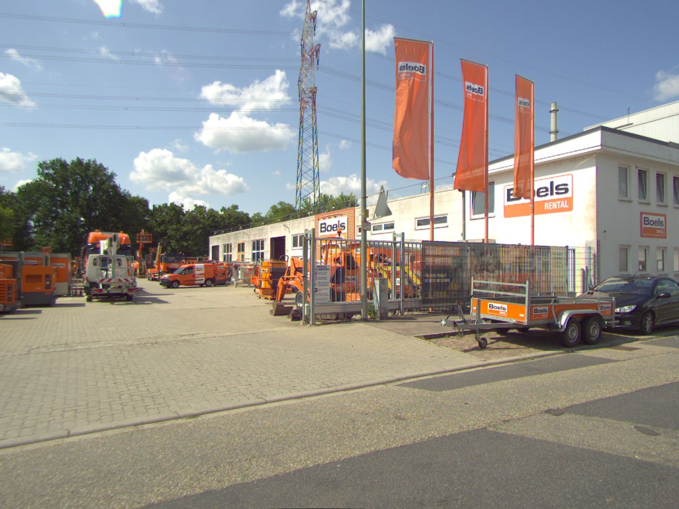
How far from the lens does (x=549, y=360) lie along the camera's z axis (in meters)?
7.80

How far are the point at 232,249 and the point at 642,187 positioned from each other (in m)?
41.5

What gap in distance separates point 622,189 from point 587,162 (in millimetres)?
2223

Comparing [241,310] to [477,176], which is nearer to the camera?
[477,176]

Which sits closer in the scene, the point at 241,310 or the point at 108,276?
the point at 241,310

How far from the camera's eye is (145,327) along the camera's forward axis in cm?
1149

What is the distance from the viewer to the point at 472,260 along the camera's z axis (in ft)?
43.1

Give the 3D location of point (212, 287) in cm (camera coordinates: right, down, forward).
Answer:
(-1082, 272, 3513)

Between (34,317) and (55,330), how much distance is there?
472 centimetres

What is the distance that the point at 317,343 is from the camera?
8671 millimetres

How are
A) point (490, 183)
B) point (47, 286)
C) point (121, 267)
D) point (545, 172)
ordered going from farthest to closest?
point (121, 267) > point (490, 183) > point (545, 172) > point (47, 286)

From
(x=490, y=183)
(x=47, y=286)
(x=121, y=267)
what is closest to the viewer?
(x=47, y=286)

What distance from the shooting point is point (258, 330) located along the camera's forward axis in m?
10.6

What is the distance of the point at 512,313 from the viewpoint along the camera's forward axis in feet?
27.3

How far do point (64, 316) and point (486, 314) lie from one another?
14.8m

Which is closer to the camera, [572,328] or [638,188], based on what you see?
[572,328]

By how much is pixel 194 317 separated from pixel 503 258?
10.5 meters

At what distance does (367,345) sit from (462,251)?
19.0 feet

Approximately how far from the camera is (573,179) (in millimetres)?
16798

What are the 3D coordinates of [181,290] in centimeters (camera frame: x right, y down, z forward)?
(-1253, 273, 3253)

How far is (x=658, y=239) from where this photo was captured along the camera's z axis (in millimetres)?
18625

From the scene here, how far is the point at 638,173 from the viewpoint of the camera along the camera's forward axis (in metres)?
18.3

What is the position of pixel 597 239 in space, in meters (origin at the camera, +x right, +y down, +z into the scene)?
(9.82, -0.54, 16.43)
